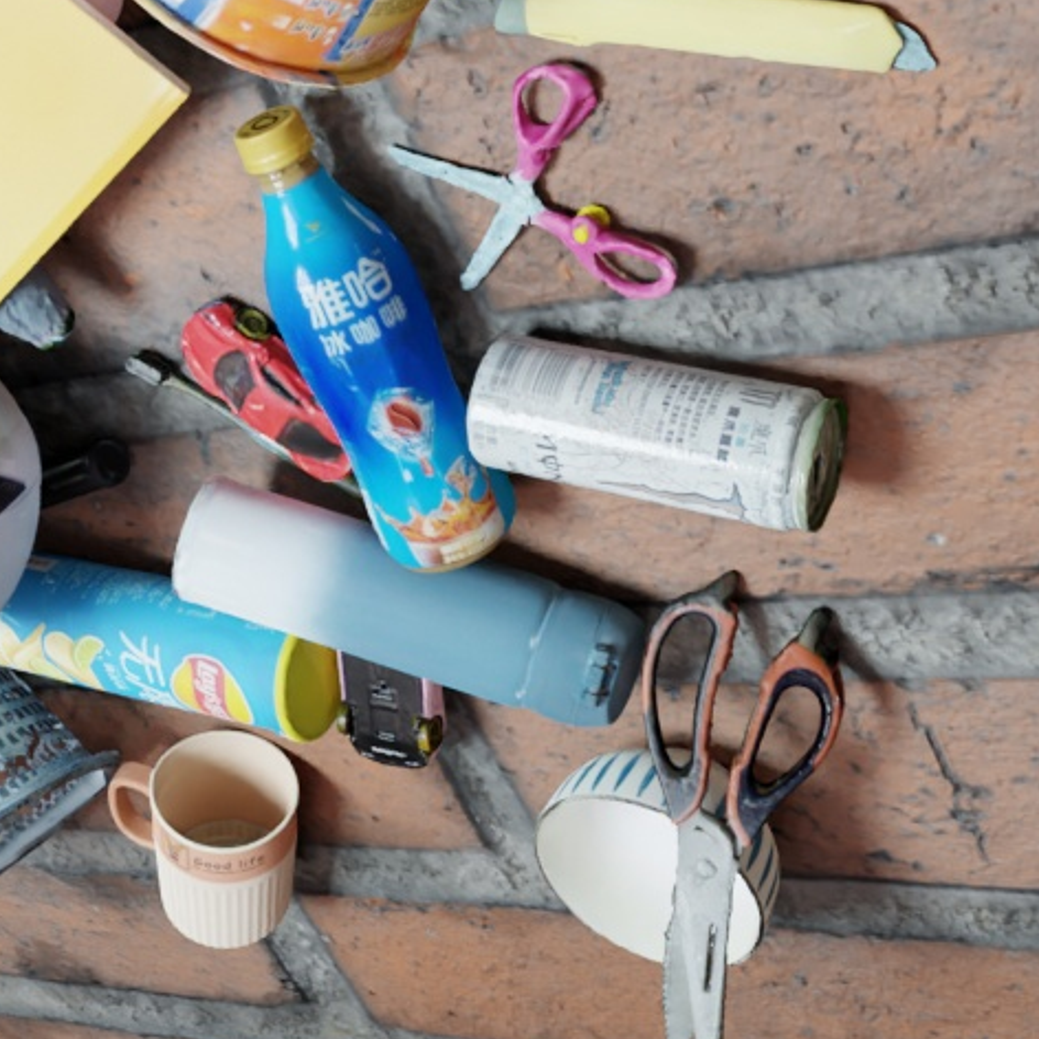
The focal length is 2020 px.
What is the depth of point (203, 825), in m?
1.131
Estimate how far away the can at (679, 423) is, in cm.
82.9
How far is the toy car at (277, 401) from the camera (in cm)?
95.4
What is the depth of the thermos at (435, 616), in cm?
95.2
